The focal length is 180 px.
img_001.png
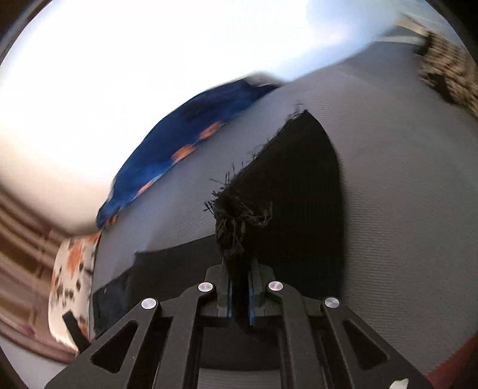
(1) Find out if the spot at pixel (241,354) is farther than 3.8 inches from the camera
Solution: Yes.
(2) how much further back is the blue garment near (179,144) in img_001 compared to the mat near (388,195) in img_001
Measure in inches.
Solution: 10.8 inches.
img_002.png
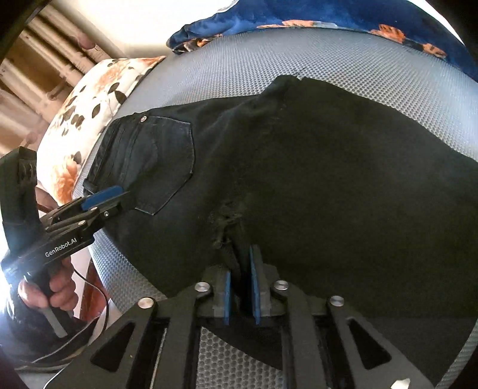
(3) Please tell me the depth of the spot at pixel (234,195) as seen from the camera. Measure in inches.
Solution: 5.7 inches.
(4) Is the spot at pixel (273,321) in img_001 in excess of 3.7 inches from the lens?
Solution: No.
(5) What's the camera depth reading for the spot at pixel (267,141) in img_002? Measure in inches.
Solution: 5.7 inches.
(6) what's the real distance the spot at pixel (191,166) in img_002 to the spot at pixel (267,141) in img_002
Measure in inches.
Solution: 3.1 inches.
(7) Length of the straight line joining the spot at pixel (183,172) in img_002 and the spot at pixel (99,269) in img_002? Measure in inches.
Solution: 7.7 inches.
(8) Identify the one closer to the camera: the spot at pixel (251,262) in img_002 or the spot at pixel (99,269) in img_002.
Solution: The spot at pixel (251,262) in img_002.
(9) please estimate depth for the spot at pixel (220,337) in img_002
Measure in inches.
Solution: 4.3 inches.
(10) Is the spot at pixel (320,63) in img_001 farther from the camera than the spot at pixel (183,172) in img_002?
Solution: Yes.
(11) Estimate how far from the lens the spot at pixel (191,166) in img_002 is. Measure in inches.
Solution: 6.9 inches.
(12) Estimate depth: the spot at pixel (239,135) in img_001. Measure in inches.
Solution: 15.0 inches.
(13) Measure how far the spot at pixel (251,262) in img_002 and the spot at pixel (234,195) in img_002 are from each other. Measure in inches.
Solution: 2.5 inches.
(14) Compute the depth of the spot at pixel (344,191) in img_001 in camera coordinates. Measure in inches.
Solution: 7.9 inches.
